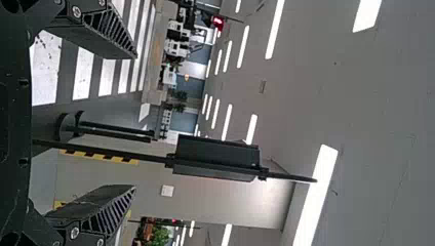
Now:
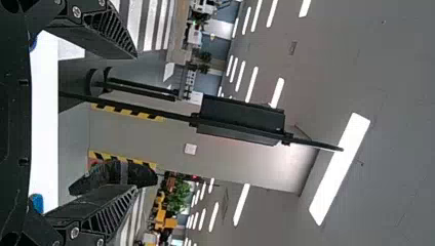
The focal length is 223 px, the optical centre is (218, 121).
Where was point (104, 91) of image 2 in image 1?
[74, 136]
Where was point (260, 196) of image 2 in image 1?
[243, 236]
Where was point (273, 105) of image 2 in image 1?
[248, 141]
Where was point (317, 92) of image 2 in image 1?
[288, 127]
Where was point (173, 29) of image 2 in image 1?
[148, 71]
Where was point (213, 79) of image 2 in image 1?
[190, 117]
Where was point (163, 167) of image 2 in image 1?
[139, 213]
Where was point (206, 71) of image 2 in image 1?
[182, 109]
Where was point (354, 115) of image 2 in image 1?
[323, 146]
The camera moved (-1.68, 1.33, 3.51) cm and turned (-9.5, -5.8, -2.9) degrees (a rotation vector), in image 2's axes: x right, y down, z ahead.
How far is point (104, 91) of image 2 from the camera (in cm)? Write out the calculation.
Same point in image 1: (74, 136)
Lens distortion: small
Without the rotation = (74, 136) rotated by (9.5, 5.8, 2.9) degrees = (104, 93)
Parallax in y = 93 - 91 = 2 px, too small to triangulate
Estimated depth: about 246.1 cm
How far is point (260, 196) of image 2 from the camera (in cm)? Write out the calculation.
Same point in image 1: (243, 236)
Lens distortion: small
Without the rotation = (243, 236) rotated by (9.5, 5.8, 2.9) degrees = (259, 195)
Parallax in x = 259 - 260 = -1 px, too small to triangulate
Estimated depth: about 410.4 cm
